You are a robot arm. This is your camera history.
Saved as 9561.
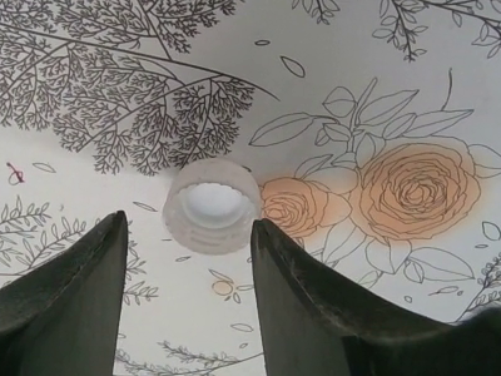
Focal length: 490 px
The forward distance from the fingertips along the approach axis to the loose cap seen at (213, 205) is 0.3 inches.
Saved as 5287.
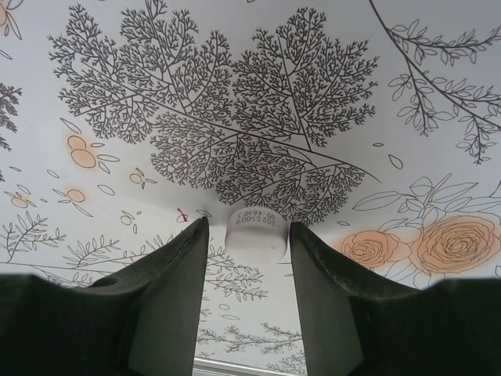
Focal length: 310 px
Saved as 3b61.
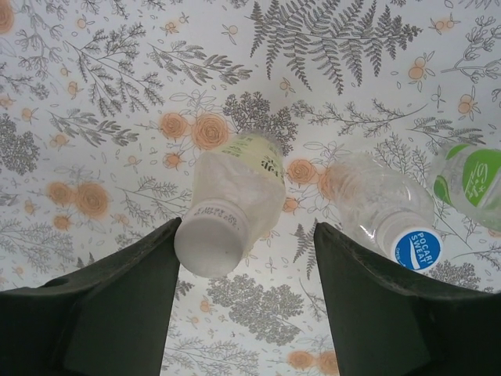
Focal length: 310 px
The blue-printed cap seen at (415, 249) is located 3.8 inches from the end effector's fingertips.
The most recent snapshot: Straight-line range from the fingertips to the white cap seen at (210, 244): 1.0 inches.
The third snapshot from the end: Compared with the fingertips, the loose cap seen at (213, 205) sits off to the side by 0.3 inches right.
